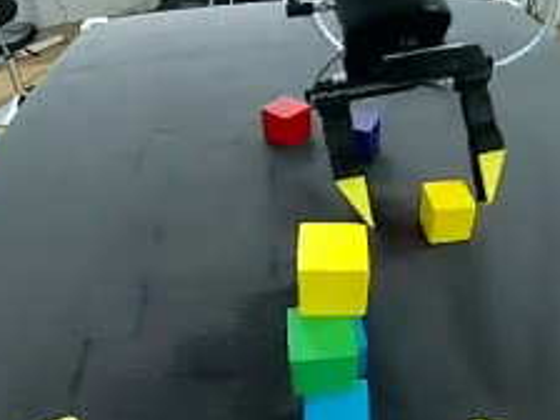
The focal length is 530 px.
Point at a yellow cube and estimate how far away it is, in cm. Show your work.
Location: (333, 251)
Edges: (333, 223), (333, 316)
Size in the image = 316 − 223 = 93 px
Real size ≈ 4.2 cm
Depth = focal length × real size / size in the image = 530 × 4.2 / 93 = 23.9 cm
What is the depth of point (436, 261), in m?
0.341
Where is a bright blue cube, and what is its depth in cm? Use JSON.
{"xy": [333, 418], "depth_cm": 23.2}
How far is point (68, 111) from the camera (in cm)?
54.5
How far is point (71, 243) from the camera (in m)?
0.381
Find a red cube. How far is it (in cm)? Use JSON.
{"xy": [288, 123], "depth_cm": 43.5}
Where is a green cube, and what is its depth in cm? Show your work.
Location: (323, 343)
Edges: (323, 318), (323, 393)
Size in the image = 393 − 318 = 75 px
Real size ≈ 3.5 cm
Depth = focal length × real size / size in the image = 530 × 3.5 / 75 = 24.7 cm
